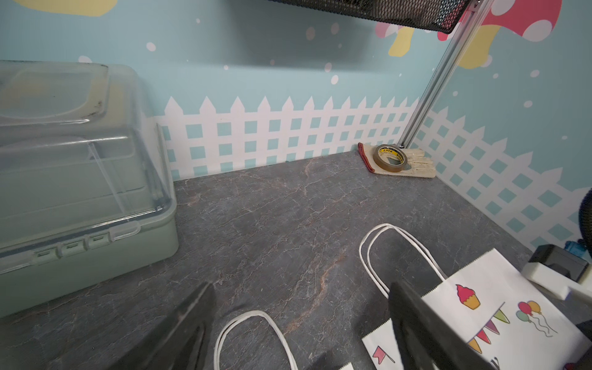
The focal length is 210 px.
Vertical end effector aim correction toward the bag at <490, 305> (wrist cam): Down
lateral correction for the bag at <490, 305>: Right
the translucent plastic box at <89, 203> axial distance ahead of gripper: 4.4 inches
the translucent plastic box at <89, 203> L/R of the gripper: Left
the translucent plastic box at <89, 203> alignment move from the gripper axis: 8.2 inches to the left and 1.0 inches down
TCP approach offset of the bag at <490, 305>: 3.7 inches
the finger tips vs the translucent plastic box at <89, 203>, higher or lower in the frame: Lower
